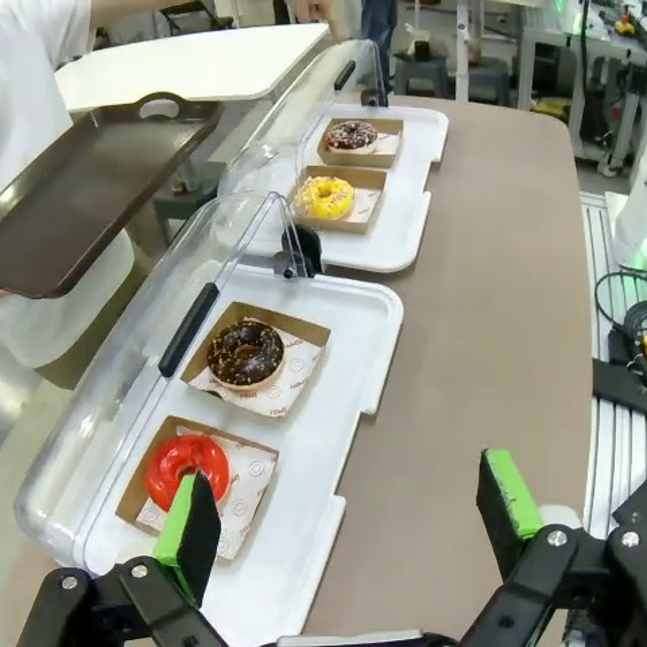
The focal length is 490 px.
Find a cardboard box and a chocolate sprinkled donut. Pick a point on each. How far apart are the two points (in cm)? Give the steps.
Cardboard box: at (388, 142), depth: about 85.8 cm
Chocolate sprinkled donut: at (247, 351), depth: about 58.0 cm
Difference across the image: about 43.9 cm
Depth difference = 85.8 - 58.0 = 27.8 cm
Total distance = sqrt(difference across the image^2 + depth difference^2) = sqrt(43.9^2 + 27.8^2) = 52.0 cm
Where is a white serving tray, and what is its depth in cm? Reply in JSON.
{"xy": [259, 596], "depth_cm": 42.4}
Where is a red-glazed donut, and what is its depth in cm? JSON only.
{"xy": [185, 454], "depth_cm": 50.1}
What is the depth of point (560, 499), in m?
0.45
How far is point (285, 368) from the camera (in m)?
0.58
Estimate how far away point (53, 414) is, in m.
1.64
